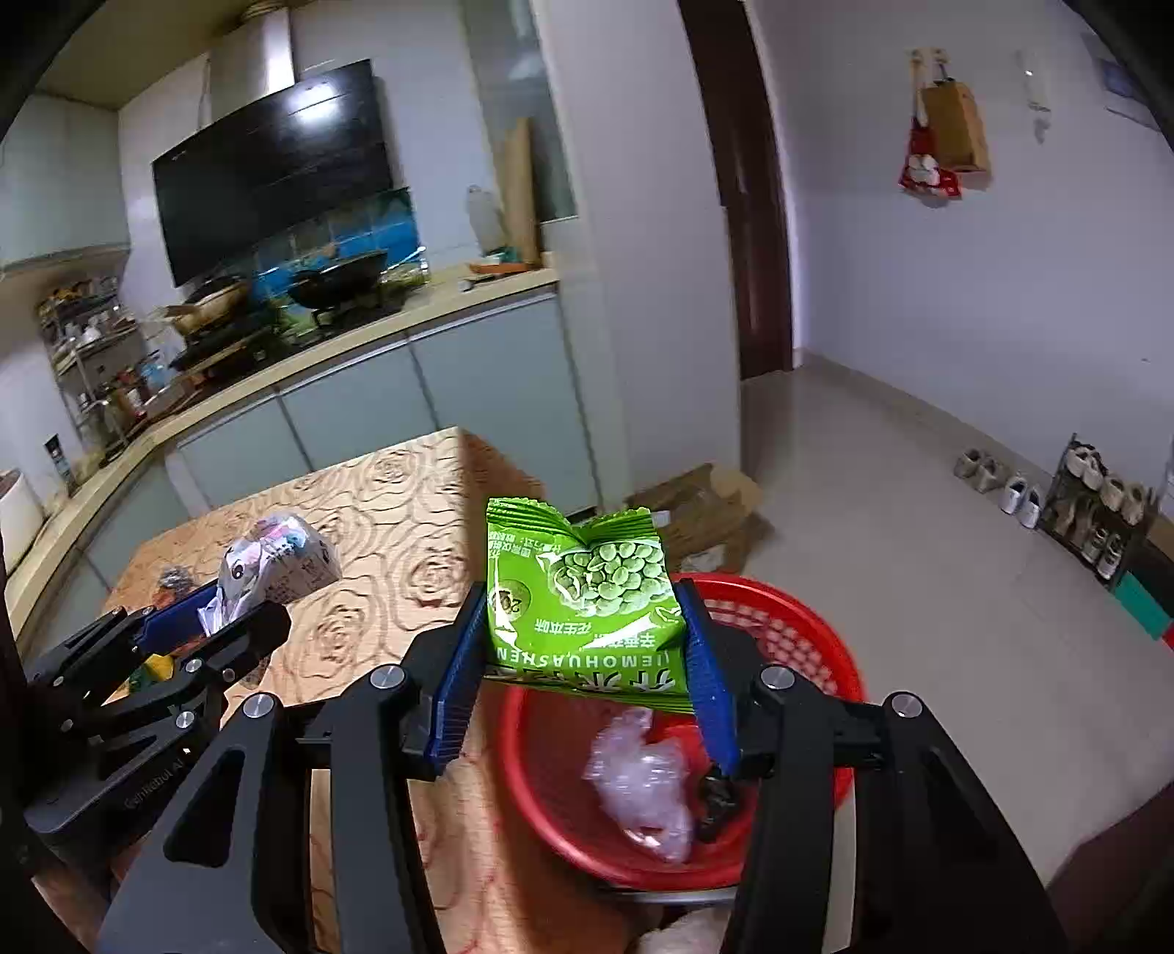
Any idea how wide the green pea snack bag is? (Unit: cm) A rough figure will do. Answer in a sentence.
A gripper closing on the green pea snack bag needs an opening of about 5 cm.
